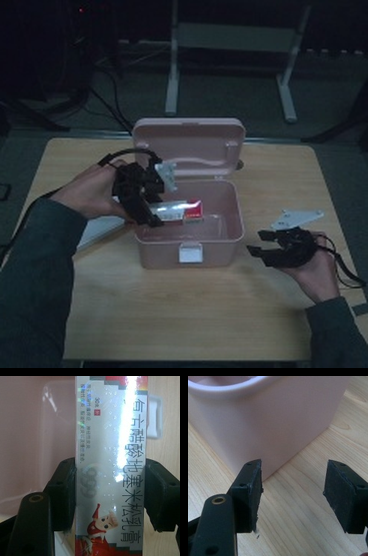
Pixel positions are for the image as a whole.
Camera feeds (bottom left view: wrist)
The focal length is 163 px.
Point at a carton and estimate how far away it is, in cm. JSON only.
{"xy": [111, 461], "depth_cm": 9.2}
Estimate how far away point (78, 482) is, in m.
0.09
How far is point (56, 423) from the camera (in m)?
0.30
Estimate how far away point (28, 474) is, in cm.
29.9
